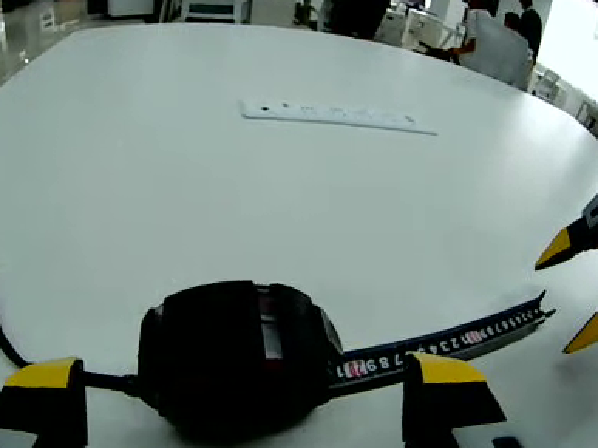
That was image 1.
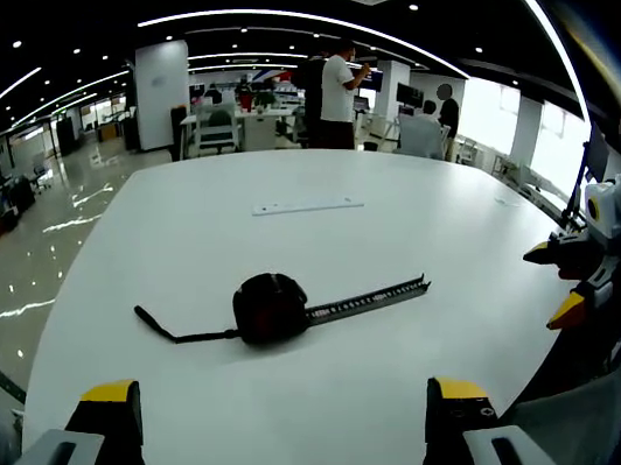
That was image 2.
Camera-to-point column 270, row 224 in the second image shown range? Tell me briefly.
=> Roughly 52.3 cm from the viewpoint.
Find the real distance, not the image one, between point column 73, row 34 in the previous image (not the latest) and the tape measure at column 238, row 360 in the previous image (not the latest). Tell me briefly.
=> approx 89.8 cm
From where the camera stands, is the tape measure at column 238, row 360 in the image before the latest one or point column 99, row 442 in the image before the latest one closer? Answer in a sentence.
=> That's the tape measure at column 238, row 360 in the image before the latest one.
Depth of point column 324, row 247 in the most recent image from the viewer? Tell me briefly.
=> About 46.6 cm from the camera.
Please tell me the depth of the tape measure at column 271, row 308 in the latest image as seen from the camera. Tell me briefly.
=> Somewhere near 25.8 cm.
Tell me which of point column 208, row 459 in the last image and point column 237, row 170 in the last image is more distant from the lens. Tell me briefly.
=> Farther: point column 237, row 170 in the last image
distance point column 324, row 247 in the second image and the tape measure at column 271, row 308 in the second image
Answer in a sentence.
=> My estimate is 22.5 cm.
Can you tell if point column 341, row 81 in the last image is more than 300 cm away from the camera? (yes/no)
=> no
